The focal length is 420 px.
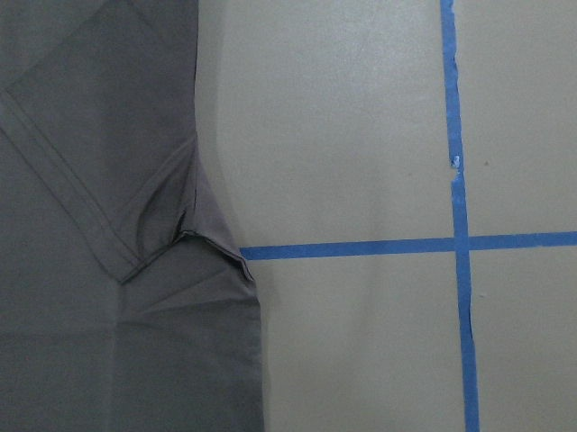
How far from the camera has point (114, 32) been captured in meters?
0.317

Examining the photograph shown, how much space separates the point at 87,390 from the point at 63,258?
3.85 inches

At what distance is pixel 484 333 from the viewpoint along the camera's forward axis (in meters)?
0.295

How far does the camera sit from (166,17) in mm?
316

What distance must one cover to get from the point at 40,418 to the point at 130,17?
0.307 metres

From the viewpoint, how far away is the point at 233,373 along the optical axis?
302 mm

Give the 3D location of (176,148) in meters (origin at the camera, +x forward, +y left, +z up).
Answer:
(0.309, 0.084, 0.049)

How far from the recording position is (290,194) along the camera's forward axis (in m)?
0.308

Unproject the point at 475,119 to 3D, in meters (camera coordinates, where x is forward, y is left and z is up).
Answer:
(0.304, -0.135, 0.070)

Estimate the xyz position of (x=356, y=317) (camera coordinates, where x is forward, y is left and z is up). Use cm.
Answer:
(30.1, -4.8, -7.4)

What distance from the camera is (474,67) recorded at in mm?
305

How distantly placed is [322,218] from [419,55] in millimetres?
141

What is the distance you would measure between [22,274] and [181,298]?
4.76 inches

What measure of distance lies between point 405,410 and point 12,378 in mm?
288

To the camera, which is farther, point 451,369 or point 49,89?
point 49,89

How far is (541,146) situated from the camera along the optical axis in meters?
0.300

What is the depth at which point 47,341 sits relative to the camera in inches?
12.04

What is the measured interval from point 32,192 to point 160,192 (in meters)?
0.099

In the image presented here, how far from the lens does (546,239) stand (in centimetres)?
29.7
